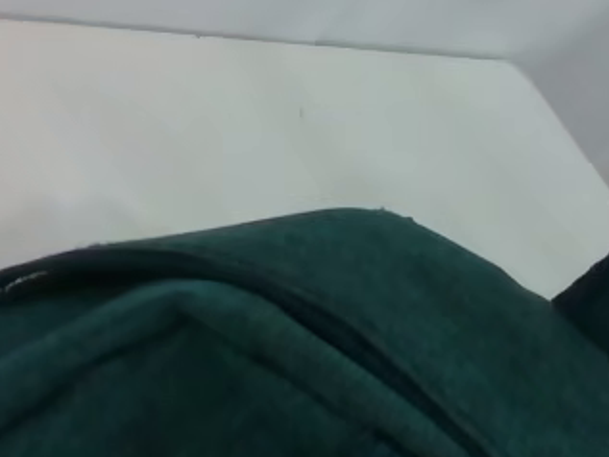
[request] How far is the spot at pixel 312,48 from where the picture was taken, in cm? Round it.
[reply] 64
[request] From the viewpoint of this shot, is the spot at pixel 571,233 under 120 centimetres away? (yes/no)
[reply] Yes.
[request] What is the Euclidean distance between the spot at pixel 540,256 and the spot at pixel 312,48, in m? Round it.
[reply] 0.19
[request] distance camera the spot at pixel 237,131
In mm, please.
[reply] 540
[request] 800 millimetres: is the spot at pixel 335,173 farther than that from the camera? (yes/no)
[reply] No.
